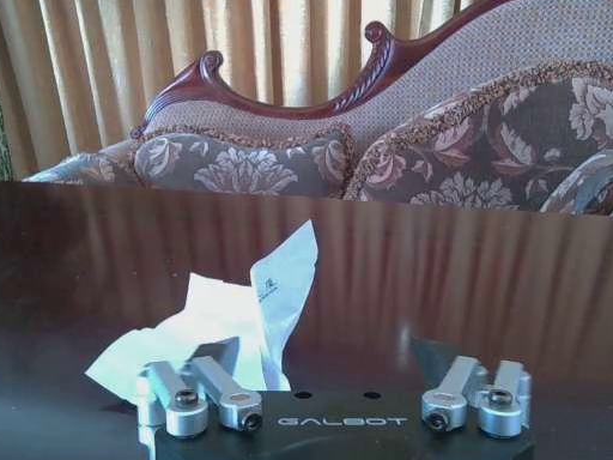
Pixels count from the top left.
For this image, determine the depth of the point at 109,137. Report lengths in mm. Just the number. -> 2384
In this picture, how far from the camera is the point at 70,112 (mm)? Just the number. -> 2368
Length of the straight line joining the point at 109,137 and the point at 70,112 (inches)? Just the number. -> 9.1
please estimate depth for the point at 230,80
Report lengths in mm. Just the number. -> 2141
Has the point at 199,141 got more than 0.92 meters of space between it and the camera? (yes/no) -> Yes.
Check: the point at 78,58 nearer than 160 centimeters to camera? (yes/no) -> No.
